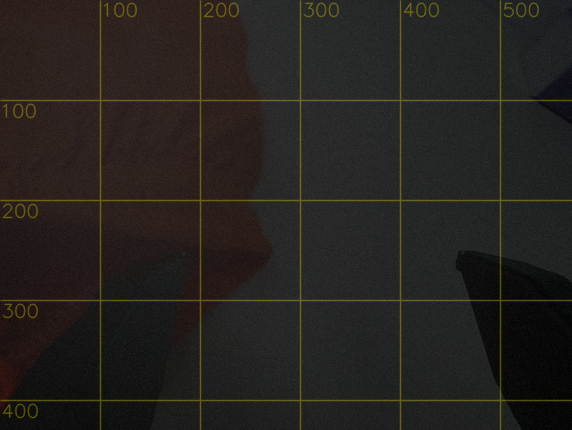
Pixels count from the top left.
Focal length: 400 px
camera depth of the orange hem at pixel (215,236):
4.6in
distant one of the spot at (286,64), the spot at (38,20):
The spot at (286,64)
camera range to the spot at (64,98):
4.2in
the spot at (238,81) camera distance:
6.0in
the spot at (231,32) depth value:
7.0in
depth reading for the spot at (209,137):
4.9in
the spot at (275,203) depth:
6.9in
